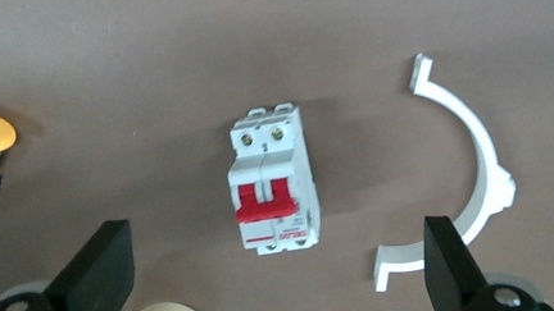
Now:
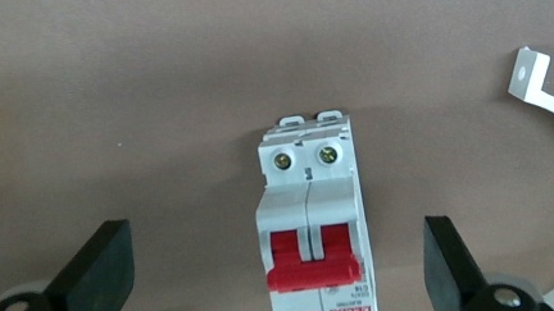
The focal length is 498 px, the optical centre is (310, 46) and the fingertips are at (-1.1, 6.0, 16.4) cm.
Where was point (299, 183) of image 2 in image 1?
[258, 154]
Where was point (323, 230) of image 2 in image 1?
[272, 182]
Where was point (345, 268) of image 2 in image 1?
[286, 205]
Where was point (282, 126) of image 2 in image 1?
[250, 115]
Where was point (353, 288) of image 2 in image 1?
[293, 219]
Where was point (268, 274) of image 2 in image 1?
[237, 211]
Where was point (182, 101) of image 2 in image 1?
[178, 101]
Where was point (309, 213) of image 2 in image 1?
[263, 171]
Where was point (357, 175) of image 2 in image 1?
[303, 149]
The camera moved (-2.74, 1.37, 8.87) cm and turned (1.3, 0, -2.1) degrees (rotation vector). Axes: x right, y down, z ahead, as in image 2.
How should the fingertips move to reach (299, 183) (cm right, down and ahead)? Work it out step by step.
Same point in image 1: (258, 154)
Lens distortion: small
Without the rotation = (258, 154) rotated by (-1.3, 0, 2.1) degrees = (254, 164)
Shift in x = 254 − 299 = -45 px
Pixels from centre = 254 − 310 = -56 px
Depth = (focal length × move right − pixels from centre × move ahead) / shift = (498 × (-2.74) − (-56) × 8.87) / (-45) = (-1364.52 − (-496.72)) / (-45) = -867.8 / (-45) = 19.3 cm
Right of the camera = (x − centre x) × depth / focal length = (299 − 310) × 19.3 / 498 = -0.4 cm
Down from the camera = (y − centre y) × depth / focal length = (183 − 46) × 19.3 / 498 = 5.3 cm
From the fingertips = (right, down, depth) − fingertips = (-0.4, 5.3, 19.3) − (-1.1, 6.0, 16.4) = (0.7, -0.7, 2.9) cm
If I closed now, would that point be between the fingertips? no
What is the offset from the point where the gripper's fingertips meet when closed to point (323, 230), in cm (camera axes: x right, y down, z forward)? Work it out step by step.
Same point in image 1: (272, 182)
Lens distortion: small
Without the rotation = (272, 182) rotated by (-1.3, 0, 2.1) degrees = (267, 193)
Shift in x = 267 − 323 = -56 px
Pixels from centre = 267 − 310 = -43 px
Depth = (focal length × move right − pixels from centre × move ahead) / shift = (498 × (-2.74) − (-43) × 8.87) / (-56) = (-1364.52 − (-381.41)) / (-56) = -983.11 / (-56) = 17.6 cm
Right of the camera = (x − centre x) × depth / focal length = (323 − 310) × 17.6 / 498 = 0.5 cm
Down from the camera = (y − centre y) × depth / focal length = (230 − 46) × 17.6 / 498 = 6.5 cm
From the fingertips = (right, down, depth) − fingertips = (0.5, 6.5, 17.6) − (-1.1, 6.0, 16.4) = (1.6, 0.5, 1.2) cm
If I closed now, would that point be between the fingertips? maybe
